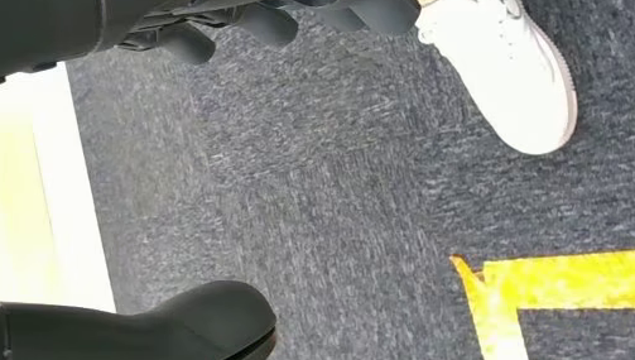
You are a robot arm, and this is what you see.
From where the camera is, is the surface at <23, 196> the more distant one compared to the surface at <193, 183>?
A) Yes
B) No
A) Yes
Need depth of the surface at <285, 334> from the camera.
A) 2628 mm
B) 579 mm
C) 959 mm
D) 1588 mm
C) 959 mm
The surface at <29, 105> farther than the surface at <501, 337> by?
A) 654 mm
B) 186 mm
C) 348 mm
D) 99 mm
A) 654 mm
Range to the surface at <505, 148>?
A) 296 mm
B) 646 mm
B) 646 mm
Give me the depth of the surface at <428, 75>.
A) 695 mm
B) 1059 mm
C) 1614 mm
D) 457 mm
A) 695 mm
